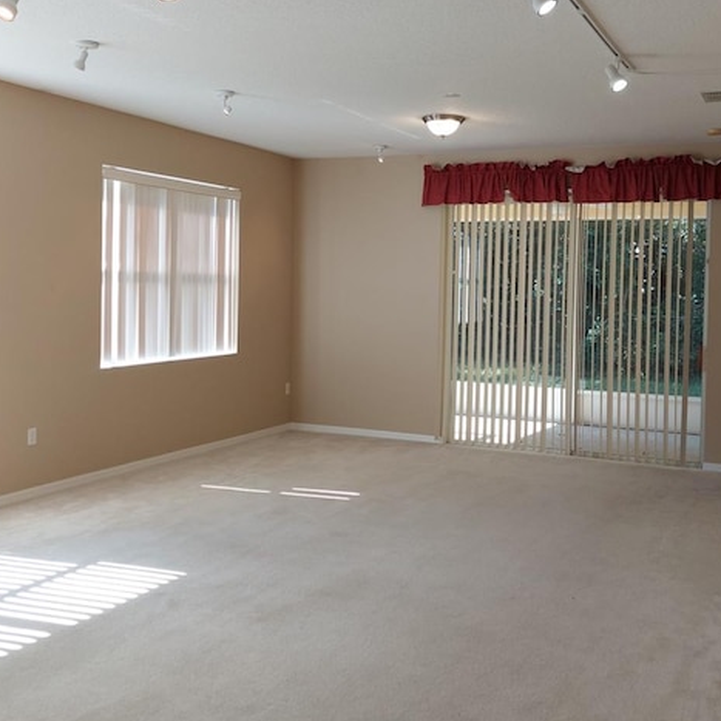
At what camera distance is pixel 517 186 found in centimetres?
760

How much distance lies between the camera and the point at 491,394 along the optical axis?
26.1 feet

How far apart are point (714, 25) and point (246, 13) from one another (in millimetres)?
2096

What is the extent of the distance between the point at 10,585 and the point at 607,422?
491cm

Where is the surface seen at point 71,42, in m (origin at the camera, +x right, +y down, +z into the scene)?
(-1.47, -1.62, 4.52)

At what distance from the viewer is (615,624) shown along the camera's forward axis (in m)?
3.82

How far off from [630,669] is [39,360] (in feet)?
13.7

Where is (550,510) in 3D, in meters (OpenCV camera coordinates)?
(1.23, 0.97, 5.78)

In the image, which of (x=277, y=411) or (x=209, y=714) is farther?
(x=277, y=411)

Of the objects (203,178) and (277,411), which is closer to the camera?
(203,178)

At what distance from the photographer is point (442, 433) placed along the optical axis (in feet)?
26.9

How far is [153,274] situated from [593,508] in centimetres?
371

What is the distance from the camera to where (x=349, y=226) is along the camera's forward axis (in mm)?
8464

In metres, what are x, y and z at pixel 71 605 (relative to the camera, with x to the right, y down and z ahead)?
(-1.26, 1.07, 4.02)

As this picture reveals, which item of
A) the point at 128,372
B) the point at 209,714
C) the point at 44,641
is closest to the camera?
the point at 209,714

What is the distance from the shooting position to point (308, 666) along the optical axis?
3410mm

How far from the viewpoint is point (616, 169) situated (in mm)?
7238

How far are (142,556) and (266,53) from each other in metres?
2.69

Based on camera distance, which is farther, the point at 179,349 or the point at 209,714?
the point at 179,349

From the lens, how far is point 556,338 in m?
7.61

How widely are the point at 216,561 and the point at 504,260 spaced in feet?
13.7

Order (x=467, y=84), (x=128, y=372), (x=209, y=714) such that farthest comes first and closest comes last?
(x=128, y=372)
(x=467, y=84)
(x=209, y=714)

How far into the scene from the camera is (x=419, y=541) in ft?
16.6
